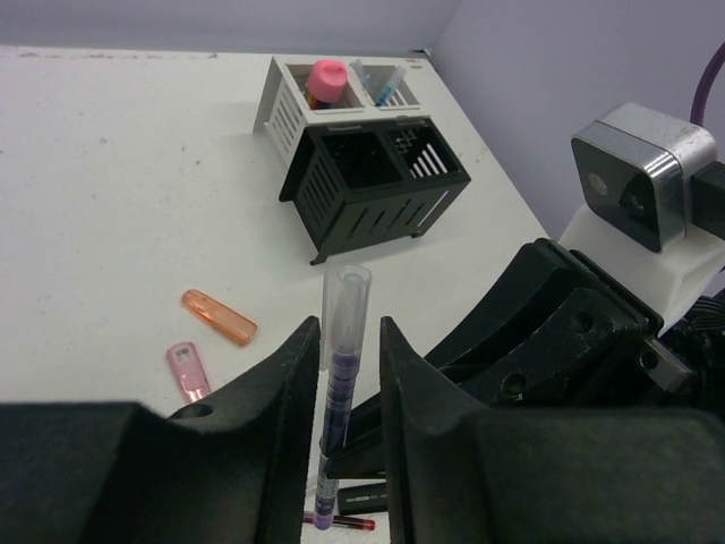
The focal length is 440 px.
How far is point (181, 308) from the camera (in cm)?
46.5
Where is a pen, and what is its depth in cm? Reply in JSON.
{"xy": [343, 521], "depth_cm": 42.4}
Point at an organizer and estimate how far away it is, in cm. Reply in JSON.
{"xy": [411, 178], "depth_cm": 51.0}
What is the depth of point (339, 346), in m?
0.141
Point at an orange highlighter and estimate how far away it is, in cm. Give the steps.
Position in the image: (222, 317)
Edge pixels: (182, 295), (252, 337)
Size in pixels = √((252 − 182)² + (337 − 295)²) = 82 px
Actual size ≈ 8.7 cm
Distance = focal length × actual size ÷ size in pixels = 440 × 8.7 ÷ 82 = 46.7 cm
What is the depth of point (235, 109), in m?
0.632
